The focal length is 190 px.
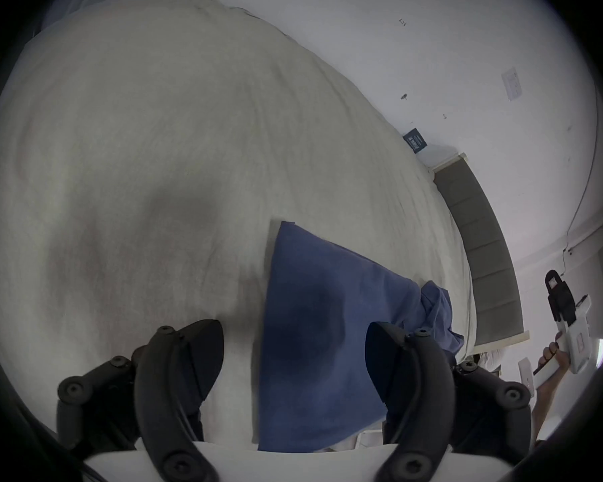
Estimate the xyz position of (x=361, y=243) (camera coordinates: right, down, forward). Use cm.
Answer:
(6.9, 0.3, 21.1)

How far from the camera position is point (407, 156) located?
26.67 inches

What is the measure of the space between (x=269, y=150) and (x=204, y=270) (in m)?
0.123

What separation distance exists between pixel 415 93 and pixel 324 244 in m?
1.170

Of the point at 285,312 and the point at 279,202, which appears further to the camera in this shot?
the point at 279,202

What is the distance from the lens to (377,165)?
1.141 ft

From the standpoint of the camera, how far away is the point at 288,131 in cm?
19.1

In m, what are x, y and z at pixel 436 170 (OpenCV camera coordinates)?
(0.954, -0.487, 1.064)

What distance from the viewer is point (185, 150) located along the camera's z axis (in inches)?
4.40

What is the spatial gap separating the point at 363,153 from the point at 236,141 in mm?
253

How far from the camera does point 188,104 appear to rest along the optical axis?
0.396ft

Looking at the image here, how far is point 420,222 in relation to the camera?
43.5cm

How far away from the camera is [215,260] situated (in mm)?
107

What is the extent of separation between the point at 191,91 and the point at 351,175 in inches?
8.68

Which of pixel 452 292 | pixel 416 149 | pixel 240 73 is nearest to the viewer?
pixel 240 73

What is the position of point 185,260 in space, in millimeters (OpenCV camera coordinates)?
(-66, 12, 95)

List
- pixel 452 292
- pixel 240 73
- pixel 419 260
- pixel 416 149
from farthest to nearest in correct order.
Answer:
pixel 416 149 > pixel 452 292 > pixel 419 260 > pixel 240 73

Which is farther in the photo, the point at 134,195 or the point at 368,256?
the point at 368,256

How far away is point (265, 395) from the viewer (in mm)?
94

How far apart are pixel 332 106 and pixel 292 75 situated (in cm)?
10.1

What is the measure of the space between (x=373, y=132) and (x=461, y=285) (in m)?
0.731

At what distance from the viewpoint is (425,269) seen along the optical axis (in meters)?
0.357

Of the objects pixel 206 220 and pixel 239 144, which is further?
pixel 239 144
